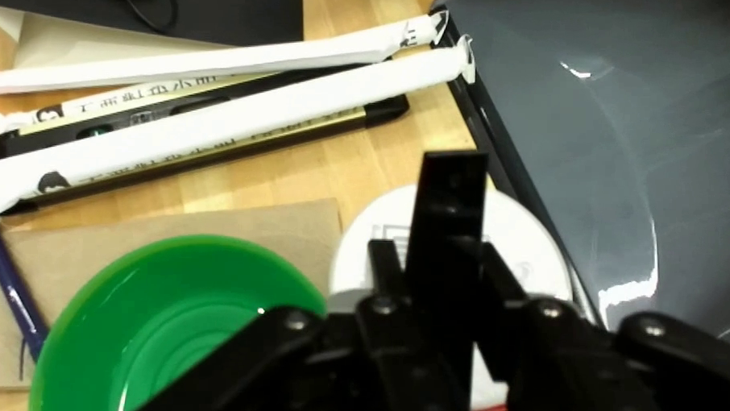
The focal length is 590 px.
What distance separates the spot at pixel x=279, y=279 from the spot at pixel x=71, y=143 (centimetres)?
12.7

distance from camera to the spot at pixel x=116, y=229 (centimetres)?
29.6

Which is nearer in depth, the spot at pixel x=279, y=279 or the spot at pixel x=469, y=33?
spot at pixel x=279, y=279

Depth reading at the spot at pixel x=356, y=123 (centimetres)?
31.2

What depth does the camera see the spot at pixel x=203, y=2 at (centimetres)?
32.9

